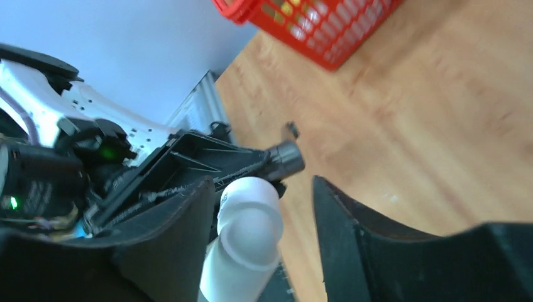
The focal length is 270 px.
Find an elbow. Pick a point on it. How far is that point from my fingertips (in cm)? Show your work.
Where the fingertips would meet: pixel (252, 182), depth ~ 14.9 cm
Elbow: pixel (248, 233), depth ~ 14.3 cm
Forward = object depth - fingertip depth = 14.3 - 14.9 = -0.6 cm
Right of the fingertips ~ -0.2 cm
Down from the fingertips ~ 2.6 cm
Straight-line distance = sqrt(forward**2 + right**2 + down**2) = sqrt((-0.6)**2 + (-0.2)**2 + 2.6**2) = 2.7 cm
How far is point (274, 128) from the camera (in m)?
0.555
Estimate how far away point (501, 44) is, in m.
0.329
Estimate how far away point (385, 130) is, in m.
0.398
